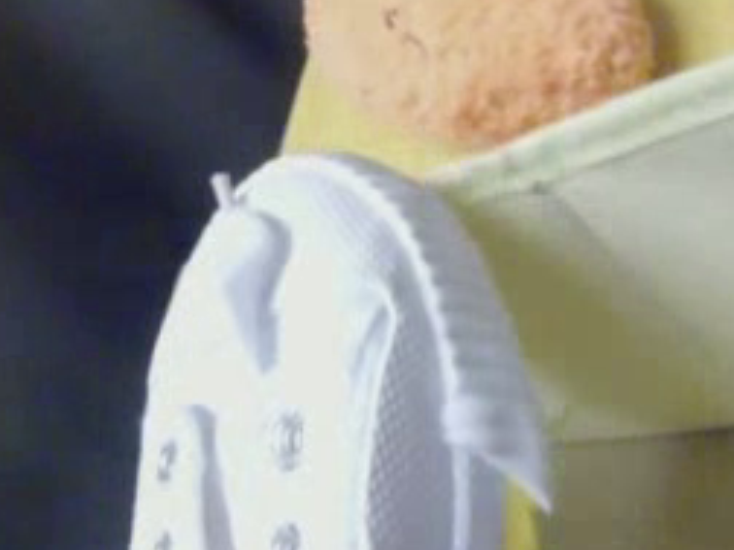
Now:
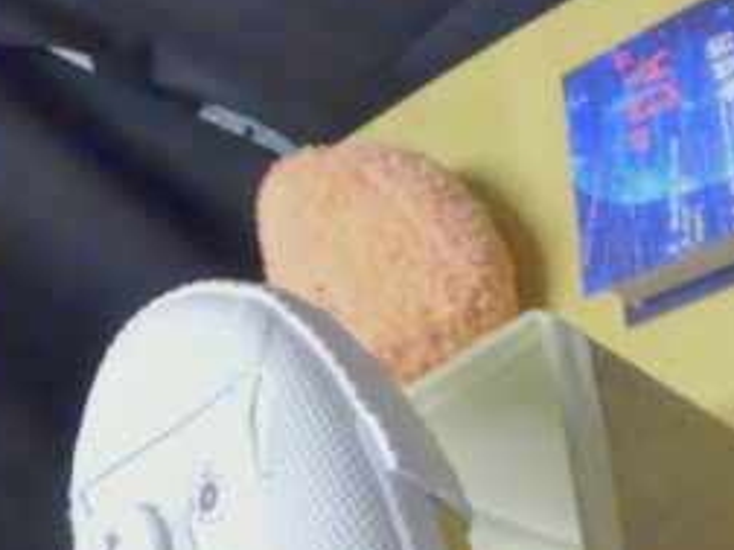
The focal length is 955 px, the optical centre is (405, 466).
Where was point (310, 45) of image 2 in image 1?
out of view
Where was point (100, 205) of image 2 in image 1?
out of view
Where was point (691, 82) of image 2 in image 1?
out of view
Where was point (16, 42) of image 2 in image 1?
out of view
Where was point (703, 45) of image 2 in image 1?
out of view
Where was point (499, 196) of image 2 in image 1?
out of view
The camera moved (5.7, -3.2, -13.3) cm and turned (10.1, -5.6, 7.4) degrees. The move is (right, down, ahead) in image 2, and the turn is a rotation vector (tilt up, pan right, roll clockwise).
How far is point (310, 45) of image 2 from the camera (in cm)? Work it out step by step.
In image 1: out of view, so can't triangulate
Depth by eye ≈ 79.4 cm
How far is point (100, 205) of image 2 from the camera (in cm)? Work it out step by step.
In image 1: out of view, so can't triangulate
Depth by eye ≈ 81.2 cm
